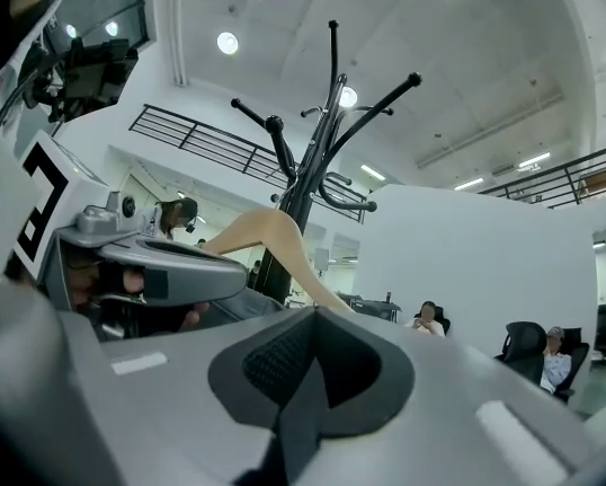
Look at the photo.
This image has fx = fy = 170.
Is there a coat rack in view? (Y/N) Answer: Y
What is the depth value of the spot at pixel [465, 306], in m? Round it. Answer: 1.4 m
